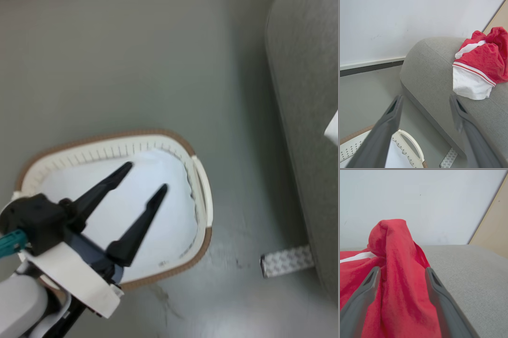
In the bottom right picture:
Q: Is the clothing seen at (395, 247) in excess of 3 in from the lens? Answer yes or no.
A: yes
Q: is the spot at (489, 222) closer than 20 in to the camera
Answer yes or no.
A: no
Q: Let me know how far beyond the spot at (395, 247) the spot at (376, 197) sits along the viewing direction.
A: about 14.6 in
